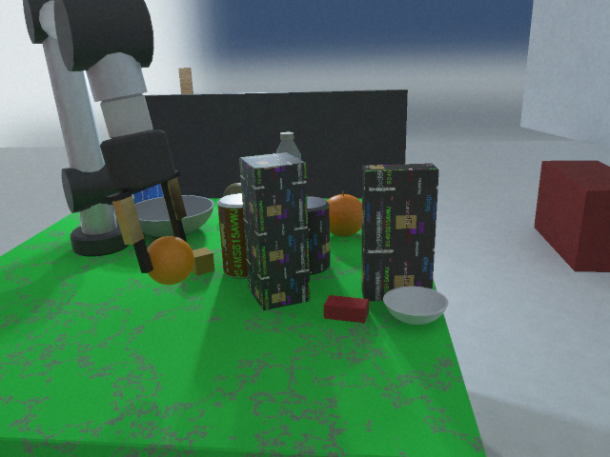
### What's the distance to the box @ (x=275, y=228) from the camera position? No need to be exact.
The depth is 70 cm.

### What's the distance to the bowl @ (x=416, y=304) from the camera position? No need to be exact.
The depth is 72 cm.

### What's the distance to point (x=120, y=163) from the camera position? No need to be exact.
The depth is 59 cm.

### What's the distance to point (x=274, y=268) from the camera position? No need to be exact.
The depth is 72 cm.

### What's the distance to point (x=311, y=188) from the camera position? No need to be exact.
The depth is 150 cm.

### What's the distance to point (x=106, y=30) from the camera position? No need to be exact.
The depth is 55 cm.

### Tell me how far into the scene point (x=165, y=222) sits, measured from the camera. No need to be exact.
96 cm from the camera.

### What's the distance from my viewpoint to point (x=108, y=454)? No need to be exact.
About 50 cm from the camera.

